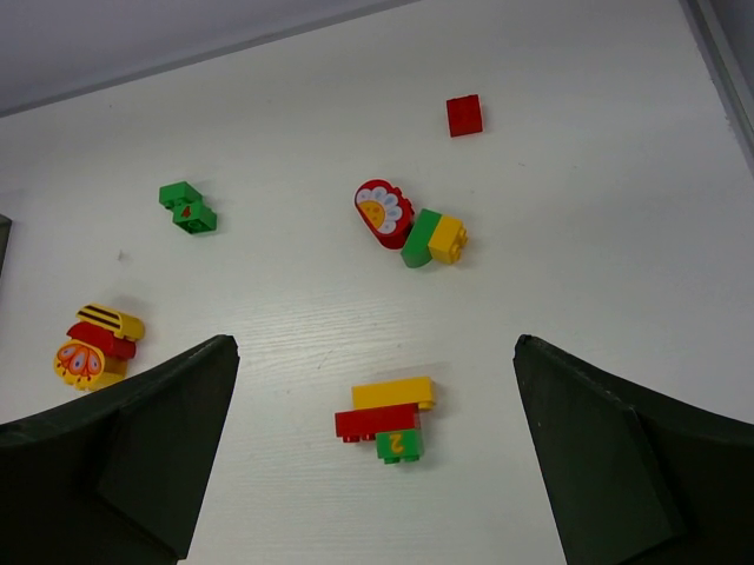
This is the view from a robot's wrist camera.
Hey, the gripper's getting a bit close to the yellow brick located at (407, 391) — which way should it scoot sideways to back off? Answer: left
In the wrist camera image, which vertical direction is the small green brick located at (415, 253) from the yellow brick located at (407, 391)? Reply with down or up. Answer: up
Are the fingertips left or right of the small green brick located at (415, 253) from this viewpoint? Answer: left
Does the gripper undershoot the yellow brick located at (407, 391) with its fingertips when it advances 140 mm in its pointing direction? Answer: No
